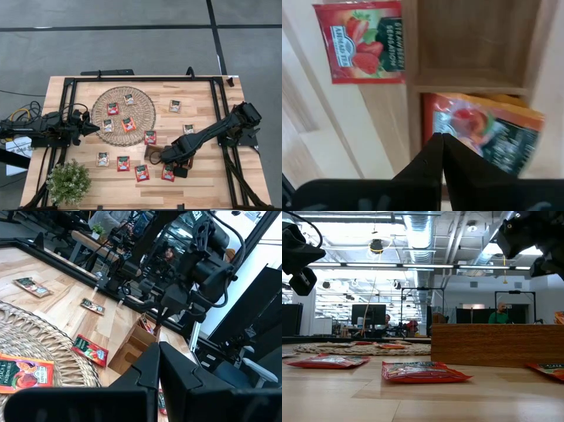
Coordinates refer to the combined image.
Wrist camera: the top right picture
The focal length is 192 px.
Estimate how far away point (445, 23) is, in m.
0.142
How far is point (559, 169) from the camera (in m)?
0.194
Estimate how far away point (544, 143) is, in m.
0.182
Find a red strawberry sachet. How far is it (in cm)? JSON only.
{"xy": [362, 40], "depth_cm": 15.0}
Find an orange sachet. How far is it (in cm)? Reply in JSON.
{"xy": [487, 132], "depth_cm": 12.3}
